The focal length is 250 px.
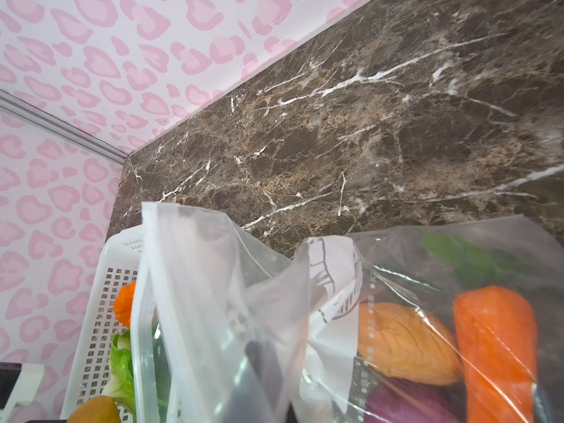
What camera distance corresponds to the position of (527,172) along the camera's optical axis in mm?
232

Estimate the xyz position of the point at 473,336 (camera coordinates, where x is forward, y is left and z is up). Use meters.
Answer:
(0.175, -0.125, -0.078)

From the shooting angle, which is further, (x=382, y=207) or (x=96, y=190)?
(x=96, y=190)

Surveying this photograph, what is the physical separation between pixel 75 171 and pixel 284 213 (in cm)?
71.6

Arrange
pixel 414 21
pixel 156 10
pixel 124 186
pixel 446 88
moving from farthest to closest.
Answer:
1. pixel 124 186
2. pixel 156 10
3. pixel 414 21
4. pixel 446 88

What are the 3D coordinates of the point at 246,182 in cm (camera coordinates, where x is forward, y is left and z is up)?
(41.4, 6.2, 4.5)

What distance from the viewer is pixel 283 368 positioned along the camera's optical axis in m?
0.136

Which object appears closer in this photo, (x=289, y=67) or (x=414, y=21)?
(x=414, y=21)

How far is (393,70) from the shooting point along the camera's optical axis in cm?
32.8

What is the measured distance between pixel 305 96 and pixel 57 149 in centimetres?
73.3

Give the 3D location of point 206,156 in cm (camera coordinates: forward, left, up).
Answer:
(50.3, 15.9, 10.6)

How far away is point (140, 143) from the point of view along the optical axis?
73.3 centimetres

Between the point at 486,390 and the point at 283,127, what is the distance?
0.357m

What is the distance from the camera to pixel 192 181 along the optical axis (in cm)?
50.6

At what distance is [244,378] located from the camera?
2.83 inches

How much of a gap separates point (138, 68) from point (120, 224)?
14.80 inches

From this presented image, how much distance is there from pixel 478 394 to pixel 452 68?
0.952ft

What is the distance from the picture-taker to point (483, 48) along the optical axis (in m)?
0.280

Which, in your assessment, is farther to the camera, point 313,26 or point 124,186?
point 124,186

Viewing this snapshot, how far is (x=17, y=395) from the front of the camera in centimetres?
20.7

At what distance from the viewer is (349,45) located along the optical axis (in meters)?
0.381

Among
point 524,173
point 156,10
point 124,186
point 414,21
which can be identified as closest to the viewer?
point 524,173

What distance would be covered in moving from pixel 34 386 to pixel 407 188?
426 millimetres
